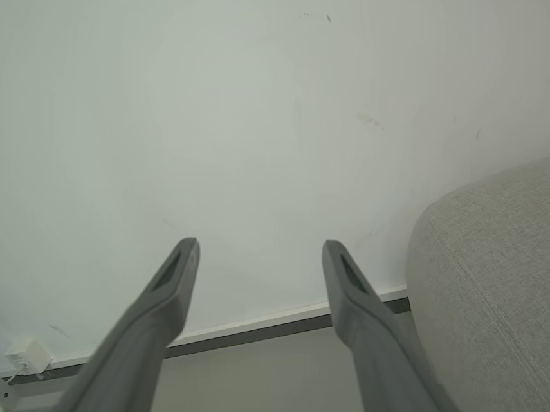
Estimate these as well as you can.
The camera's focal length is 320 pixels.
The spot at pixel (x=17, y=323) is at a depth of 81.6 centimeters.
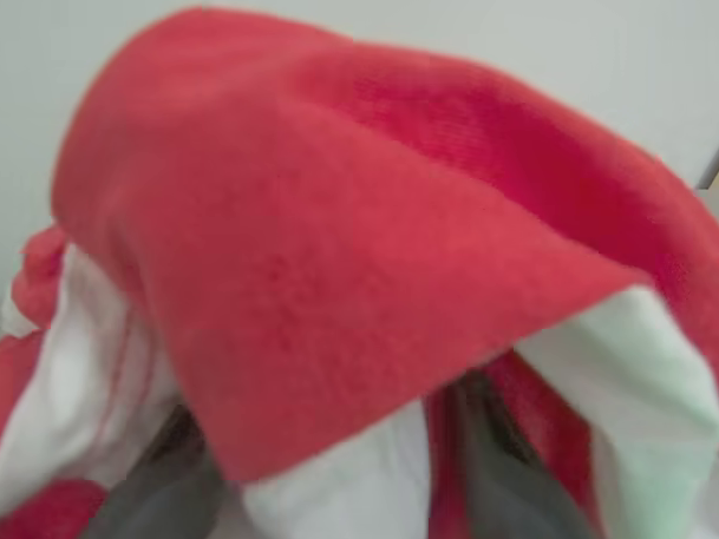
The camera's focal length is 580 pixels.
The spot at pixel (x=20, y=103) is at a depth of 33.1 centimeters.
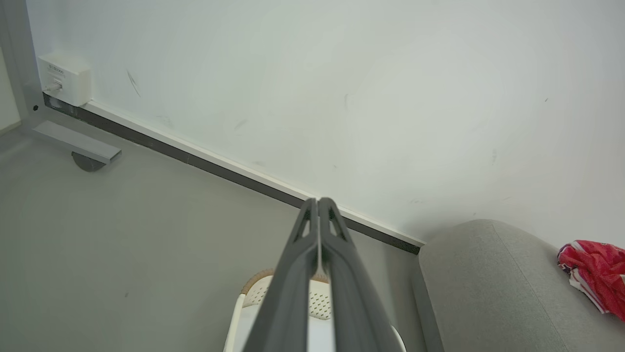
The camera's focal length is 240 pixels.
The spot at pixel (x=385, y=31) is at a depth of 46.8 centimeters.
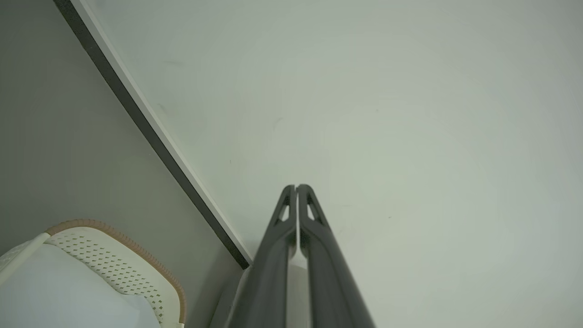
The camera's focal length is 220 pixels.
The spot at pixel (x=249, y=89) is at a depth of 53.2 centimeters.
